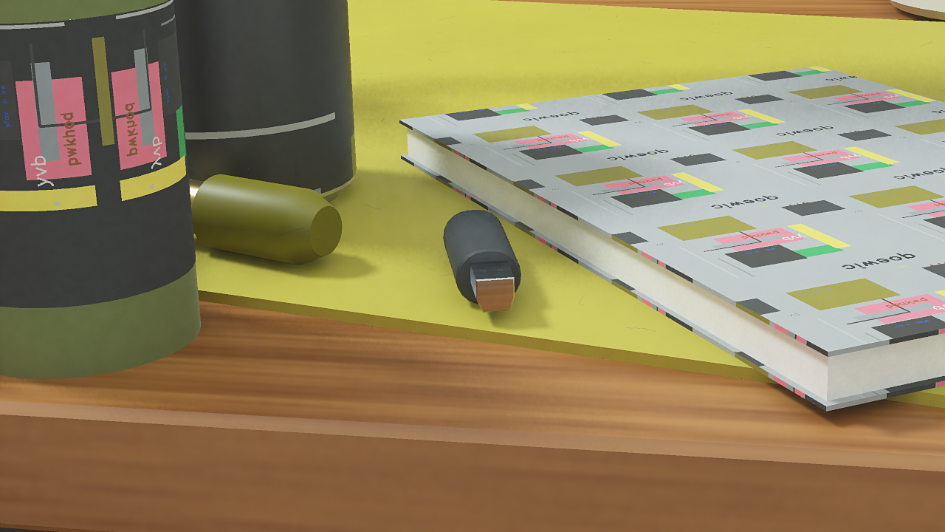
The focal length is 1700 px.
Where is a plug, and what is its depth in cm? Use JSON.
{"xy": [263, 219], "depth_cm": 39.1}
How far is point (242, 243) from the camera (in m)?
0.398
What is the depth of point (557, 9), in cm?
72.7
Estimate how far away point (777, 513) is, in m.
0.301
